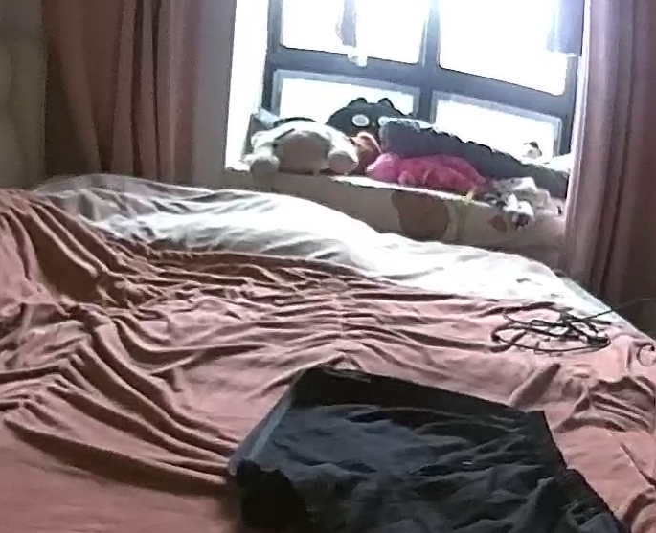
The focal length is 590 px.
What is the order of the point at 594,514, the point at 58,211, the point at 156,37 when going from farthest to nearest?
the point at 156,37
the point at 58,211
the point at 594,514

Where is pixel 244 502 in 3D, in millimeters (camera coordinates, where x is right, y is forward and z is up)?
(-67, 458, -195)

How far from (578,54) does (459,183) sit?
0.865 meters

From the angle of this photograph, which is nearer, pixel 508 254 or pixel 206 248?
pixel 206 248

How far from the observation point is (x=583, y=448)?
68.1 centimetres

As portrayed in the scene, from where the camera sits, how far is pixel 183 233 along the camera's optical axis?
4.340 feet

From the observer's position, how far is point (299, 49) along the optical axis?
273.3cm

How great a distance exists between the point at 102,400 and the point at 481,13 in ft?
8.972

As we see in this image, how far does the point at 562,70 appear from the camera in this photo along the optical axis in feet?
9.066

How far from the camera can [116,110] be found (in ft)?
5.896

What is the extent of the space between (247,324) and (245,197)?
85.7 centimetres

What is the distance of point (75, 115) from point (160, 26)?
40.7 centimetres

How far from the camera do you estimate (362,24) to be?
221.4 cm

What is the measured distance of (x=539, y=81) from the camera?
279.2 centimetres

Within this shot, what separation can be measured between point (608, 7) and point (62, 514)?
2119 mm

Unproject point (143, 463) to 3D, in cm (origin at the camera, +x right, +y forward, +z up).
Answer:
(-17.0, 50.3, -18.0)

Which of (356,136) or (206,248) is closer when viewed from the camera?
(206,248)

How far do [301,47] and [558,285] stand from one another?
1740 mm

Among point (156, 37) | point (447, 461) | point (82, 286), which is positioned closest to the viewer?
point (447, 461)

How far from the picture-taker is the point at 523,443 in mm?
596

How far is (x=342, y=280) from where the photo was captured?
1.261m

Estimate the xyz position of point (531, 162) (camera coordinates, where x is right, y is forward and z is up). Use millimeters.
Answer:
(776, 2155, 422)

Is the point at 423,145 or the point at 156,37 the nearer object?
the point at 156,37
